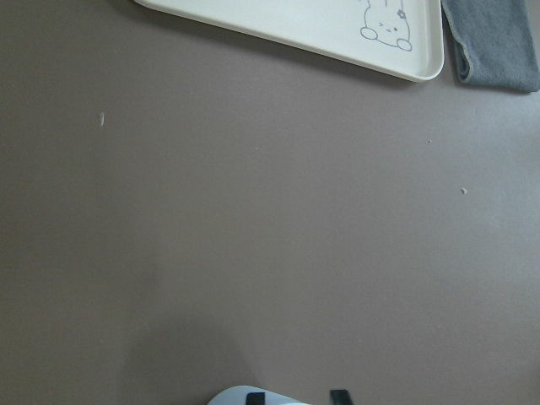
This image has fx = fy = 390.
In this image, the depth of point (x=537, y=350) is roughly 0.377 metres.
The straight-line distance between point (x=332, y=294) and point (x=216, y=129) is 0.153 metres.
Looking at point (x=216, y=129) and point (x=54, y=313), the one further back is point (x=216, y=129).
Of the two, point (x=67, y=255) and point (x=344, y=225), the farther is point (x=344, y=225).
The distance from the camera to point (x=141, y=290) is 0.252 metres.
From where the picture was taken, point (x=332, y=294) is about 0.304 metres away.
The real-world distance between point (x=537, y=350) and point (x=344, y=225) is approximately 0.240 metres.
